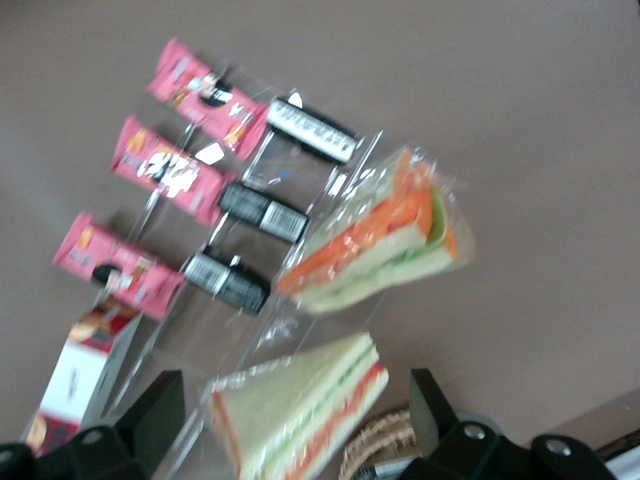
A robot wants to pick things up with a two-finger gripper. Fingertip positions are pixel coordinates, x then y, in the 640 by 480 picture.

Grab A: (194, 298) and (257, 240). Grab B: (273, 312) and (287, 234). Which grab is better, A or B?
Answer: A

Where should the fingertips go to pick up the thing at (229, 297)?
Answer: [[186, 251], [266, 309]]

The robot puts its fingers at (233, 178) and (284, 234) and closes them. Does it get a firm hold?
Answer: No

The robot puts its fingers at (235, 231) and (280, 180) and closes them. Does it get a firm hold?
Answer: Yes

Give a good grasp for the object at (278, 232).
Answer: [[254, 236], [278, 183]]

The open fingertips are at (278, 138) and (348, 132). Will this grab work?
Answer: No

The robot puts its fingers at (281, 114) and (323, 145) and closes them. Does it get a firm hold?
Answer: No

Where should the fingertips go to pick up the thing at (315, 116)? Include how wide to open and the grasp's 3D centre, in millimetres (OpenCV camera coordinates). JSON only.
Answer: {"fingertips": [[296, 162], [324, 106]], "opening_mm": 53, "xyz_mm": [-12, -91, 332]}

